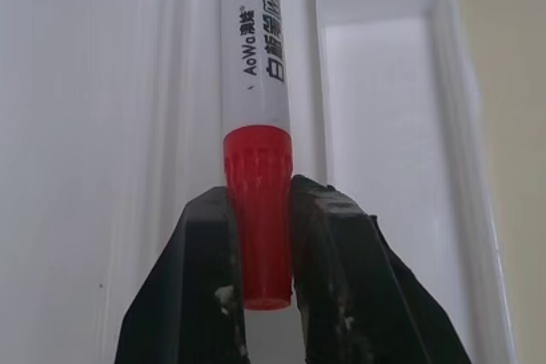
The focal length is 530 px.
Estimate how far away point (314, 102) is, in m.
0.164
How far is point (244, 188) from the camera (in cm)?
9.9
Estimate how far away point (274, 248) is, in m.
0.093
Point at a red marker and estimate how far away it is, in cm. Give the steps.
Pixel: (252, 78)
Edges: (221, 73), (283, 72)
Size in the image = √((283 − 221)² + (73 − 72)²) = 62 px
Real size ≈ 1.3 cm
Distance from the camera = focal length × real size ÷ size in the image = 530 × 1.3 ÷ 62 = 11.1 cm
